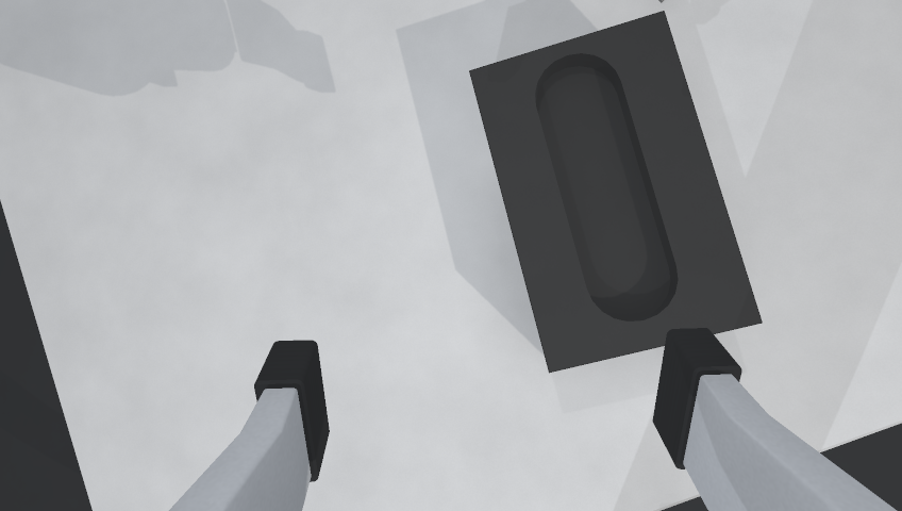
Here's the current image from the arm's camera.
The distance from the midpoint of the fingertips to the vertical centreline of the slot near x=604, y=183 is 82 mm.
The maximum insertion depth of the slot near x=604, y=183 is 14 mm.
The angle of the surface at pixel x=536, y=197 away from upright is 90°.
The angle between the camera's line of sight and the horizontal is 80°.
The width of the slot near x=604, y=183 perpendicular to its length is 40 mm.
